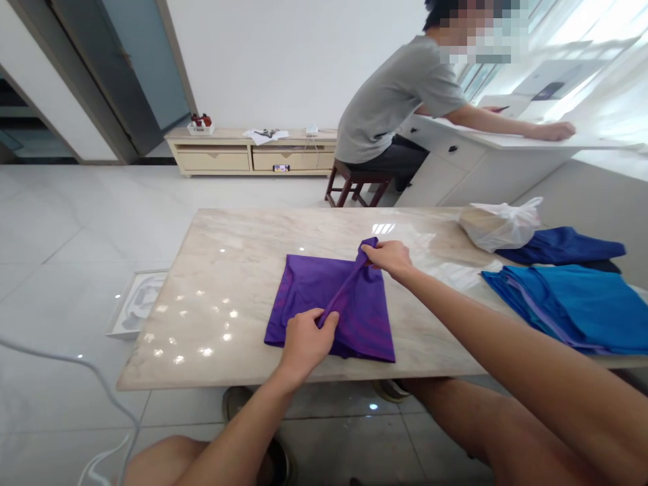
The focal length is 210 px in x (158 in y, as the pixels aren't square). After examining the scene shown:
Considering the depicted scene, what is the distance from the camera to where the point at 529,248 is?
788 mm

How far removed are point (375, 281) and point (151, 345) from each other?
550mm

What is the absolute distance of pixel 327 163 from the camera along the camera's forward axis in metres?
1.947

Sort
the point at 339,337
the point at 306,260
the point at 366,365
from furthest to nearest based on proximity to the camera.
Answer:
the point at 306,260
the point at 366,365
the point at 339,337

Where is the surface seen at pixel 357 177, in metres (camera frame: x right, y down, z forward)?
(0.181, -0.510, 1.296)

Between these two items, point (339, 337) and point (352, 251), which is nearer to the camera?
point (339, 337)

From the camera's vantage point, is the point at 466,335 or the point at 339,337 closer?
the point at 466,335

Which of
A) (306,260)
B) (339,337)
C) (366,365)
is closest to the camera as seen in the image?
(339,337)

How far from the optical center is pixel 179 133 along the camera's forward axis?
1.414 metres

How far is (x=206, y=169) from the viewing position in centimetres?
169.5

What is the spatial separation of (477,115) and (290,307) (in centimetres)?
109.0

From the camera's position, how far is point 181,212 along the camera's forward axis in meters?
1.657

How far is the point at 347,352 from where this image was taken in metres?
0.410

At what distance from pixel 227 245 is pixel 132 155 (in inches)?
96.66

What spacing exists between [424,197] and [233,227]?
1.081 m

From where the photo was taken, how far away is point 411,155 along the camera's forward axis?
124.9 cm

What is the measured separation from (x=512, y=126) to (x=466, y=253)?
63.5 cm

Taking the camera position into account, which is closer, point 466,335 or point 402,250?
point 466,335

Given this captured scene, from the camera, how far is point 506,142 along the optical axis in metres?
1.075

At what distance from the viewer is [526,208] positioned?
763mm

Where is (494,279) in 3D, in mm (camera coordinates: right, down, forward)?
(456, 135, 691)

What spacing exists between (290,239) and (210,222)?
11.86 inches

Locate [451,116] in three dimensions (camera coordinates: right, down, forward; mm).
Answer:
(470, -646, 928)
